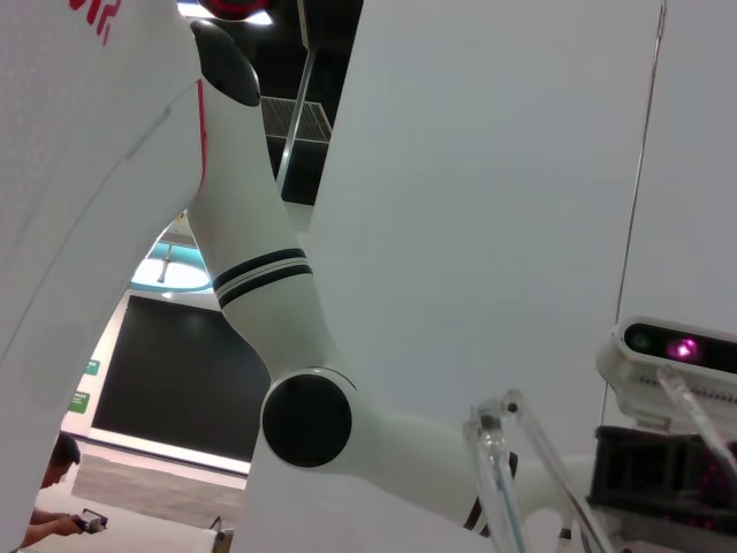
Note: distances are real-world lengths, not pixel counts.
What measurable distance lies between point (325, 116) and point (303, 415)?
3.984 metres

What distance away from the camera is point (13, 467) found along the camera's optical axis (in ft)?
1.058

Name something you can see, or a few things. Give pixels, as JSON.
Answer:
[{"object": "little sign", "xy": [76, 402]}, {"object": "red lettering", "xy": [93, 13]}]

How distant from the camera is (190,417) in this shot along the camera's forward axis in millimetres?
4896

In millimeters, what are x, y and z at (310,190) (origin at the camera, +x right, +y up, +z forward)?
(-411, 556, 4353)

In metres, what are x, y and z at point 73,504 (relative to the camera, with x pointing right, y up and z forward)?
(-1.820, -1.349, 4.233)

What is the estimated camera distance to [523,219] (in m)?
0.858

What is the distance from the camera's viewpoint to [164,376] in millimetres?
5094

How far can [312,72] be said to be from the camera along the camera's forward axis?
4303 millimetres

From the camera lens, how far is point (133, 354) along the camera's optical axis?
5.279 metres

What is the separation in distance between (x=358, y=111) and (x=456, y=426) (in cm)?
43.5

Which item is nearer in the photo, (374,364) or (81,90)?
(81,90)

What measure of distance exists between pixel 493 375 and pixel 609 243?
20.9cm

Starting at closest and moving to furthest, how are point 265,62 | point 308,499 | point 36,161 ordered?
point 36,161, point 308,499, point 265,62

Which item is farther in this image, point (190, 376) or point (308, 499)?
point (190, 376)

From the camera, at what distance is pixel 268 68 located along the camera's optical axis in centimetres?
438.9

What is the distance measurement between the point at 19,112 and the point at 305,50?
13.772 feet

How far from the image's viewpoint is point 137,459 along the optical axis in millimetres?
4647
